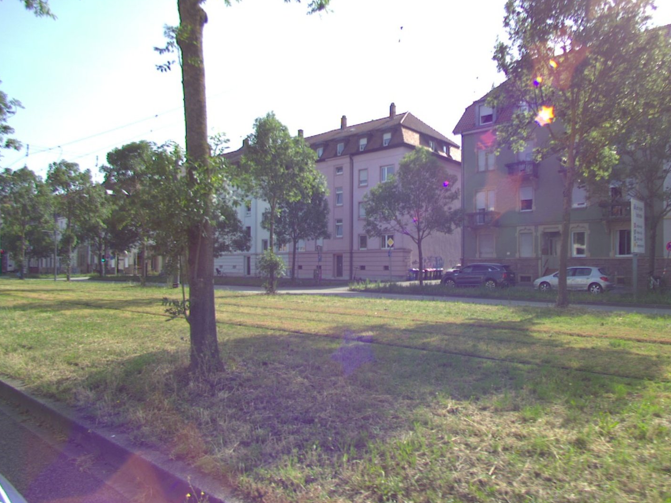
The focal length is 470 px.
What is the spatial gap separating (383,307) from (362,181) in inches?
1267

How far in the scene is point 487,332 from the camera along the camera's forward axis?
29.0ft

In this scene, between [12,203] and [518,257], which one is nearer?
[518,257]

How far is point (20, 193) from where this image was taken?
4661cm

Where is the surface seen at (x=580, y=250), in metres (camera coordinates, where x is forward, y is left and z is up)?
(32.55, -17.60, 0.06)

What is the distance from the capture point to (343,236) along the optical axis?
154ft

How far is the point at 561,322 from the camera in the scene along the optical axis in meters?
10.4

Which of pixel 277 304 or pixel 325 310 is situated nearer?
pixel 325 310

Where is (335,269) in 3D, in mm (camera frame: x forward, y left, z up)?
(47894, -98, -1817)

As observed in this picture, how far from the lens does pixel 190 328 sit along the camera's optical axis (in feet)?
32.6

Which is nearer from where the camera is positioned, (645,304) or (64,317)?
(64,317)

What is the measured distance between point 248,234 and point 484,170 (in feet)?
83.8

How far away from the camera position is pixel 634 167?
2022 centimetres

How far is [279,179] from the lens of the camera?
20459 millimetres

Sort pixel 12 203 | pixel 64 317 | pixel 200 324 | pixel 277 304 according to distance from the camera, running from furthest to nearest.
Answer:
pixel 12 203 > pixel 277 304 > pixel 64 317 > pixel 200 324

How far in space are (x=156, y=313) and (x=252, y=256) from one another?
43.4 meters

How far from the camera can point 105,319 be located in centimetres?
1192

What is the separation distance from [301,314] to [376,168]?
33.4 metres

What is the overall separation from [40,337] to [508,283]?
2438 cm

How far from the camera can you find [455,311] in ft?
42.0

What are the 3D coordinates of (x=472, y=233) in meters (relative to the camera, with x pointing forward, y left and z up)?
(36.85, -10.98, 1.40)

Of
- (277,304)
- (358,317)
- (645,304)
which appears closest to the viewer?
(358,317)

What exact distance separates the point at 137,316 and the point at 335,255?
35.1 metres
